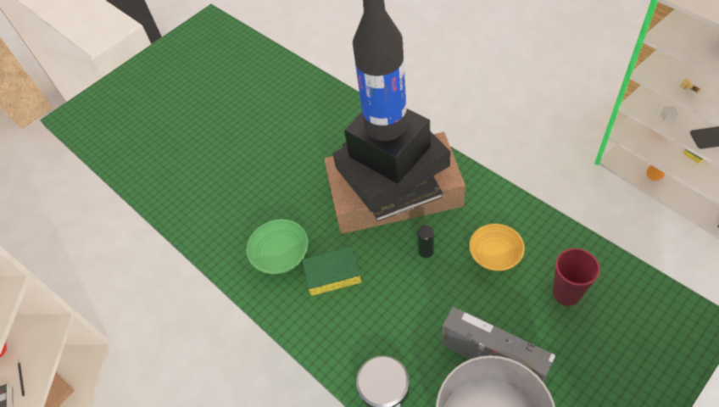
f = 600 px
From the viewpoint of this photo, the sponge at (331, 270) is 43.1 inches away.
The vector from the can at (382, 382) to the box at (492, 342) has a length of 7.3 inches.
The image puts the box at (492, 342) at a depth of 36.7 inches.
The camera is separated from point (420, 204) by 43.8 inches.
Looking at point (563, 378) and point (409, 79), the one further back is point (409, 79).
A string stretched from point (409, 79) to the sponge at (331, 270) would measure 65.2 inches.
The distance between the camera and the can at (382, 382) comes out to 38.0 inches.
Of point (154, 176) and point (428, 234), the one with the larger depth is point (154, 176).
